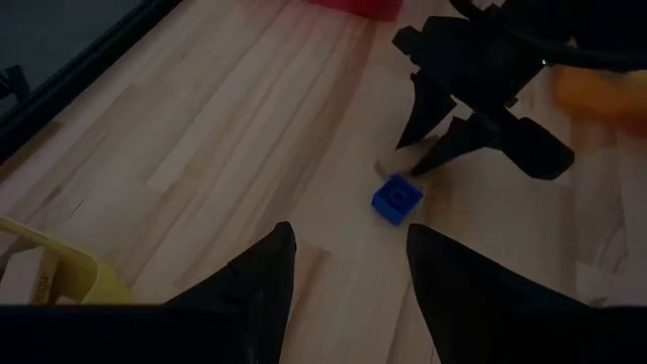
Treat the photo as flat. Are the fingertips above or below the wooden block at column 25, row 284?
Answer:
Above
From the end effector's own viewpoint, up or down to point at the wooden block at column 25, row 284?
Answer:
Down
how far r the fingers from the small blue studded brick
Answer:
192 millimetres
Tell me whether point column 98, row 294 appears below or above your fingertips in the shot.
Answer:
Below
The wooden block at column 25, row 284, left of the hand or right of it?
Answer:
Left
